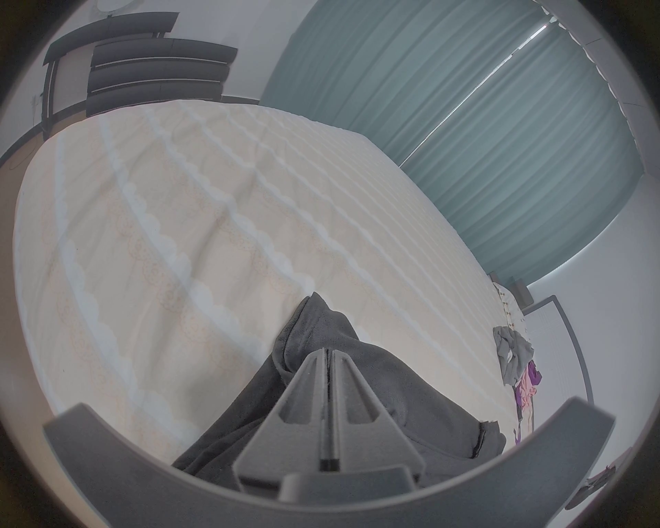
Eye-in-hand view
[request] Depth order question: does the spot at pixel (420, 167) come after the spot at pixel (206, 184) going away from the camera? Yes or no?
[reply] Yes
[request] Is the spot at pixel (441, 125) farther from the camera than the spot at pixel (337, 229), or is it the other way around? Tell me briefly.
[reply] The spot at pixel (441, 125) is deeper.
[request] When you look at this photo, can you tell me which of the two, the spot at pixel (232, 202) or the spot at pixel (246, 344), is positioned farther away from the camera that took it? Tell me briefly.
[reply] The spot at pixel (232, 202) is further.
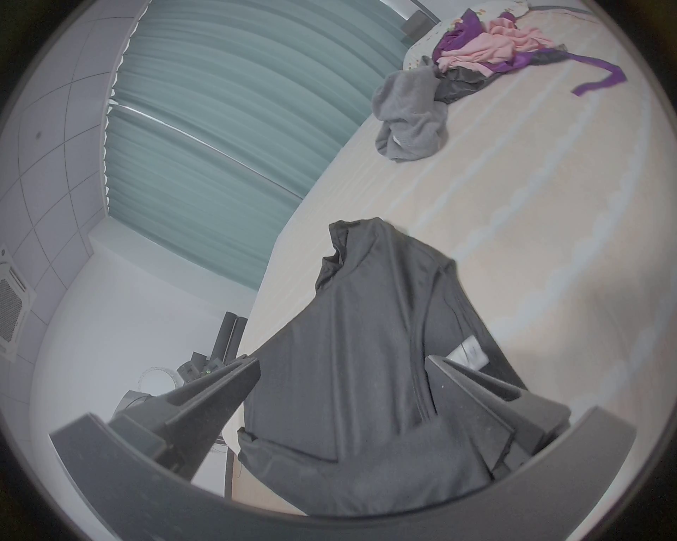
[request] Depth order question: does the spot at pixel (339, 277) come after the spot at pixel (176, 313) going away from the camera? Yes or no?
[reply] No
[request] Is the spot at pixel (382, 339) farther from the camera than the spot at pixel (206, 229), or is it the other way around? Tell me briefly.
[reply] The spot at pixel (206, 229) is deeper.
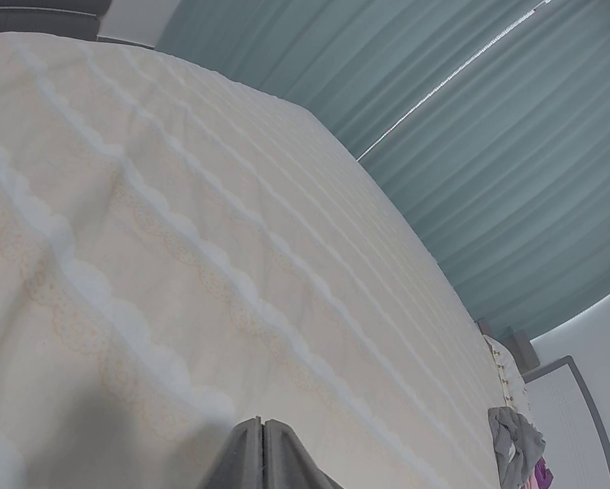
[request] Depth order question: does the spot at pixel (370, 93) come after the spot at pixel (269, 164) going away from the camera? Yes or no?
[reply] Yes
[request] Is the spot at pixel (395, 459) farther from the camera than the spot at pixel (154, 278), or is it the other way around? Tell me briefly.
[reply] The spot at pixel (395, 459) is deeper.
